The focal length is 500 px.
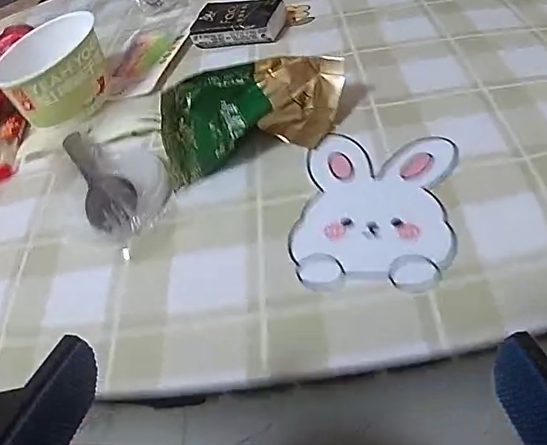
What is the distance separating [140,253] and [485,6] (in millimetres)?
302

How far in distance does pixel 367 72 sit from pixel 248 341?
0.612 feet

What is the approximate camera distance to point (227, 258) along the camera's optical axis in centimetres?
22.0

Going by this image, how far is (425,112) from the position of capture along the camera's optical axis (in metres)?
0.259

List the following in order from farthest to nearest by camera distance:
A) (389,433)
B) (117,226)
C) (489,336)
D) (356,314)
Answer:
1. (389,433)
2. (117,226)
3. (356,314)
4. (489,336)

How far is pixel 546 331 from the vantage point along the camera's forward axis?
16.4cm

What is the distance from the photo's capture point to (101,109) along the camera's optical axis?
1.102 ft

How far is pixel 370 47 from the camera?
0.315 m

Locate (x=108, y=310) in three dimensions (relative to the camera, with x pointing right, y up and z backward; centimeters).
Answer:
(-7.5, -4.0, -21.5)

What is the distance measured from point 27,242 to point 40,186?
0.159 ft

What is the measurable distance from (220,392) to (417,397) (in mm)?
532

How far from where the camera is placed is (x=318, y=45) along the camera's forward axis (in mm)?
329

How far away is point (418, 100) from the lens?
0.267 m

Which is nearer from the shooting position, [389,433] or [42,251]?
[42,251]

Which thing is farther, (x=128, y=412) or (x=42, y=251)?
(x=128, y=412)

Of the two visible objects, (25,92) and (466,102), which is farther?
(25,92)

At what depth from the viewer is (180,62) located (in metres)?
0.356

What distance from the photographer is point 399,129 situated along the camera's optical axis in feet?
0.830

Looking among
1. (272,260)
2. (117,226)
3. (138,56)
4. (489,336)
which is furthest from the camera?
(138,56)

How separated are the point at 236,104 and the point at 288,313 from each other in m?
0.110

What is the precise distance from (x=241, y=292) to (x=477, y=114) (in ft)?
0.513

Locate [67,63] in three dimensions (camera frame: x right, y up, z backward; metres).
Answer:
(-0.136, 0.103, -0.297)

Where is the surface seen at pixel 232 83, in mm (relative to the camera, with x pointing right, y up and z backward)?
(-21, 70, -246)
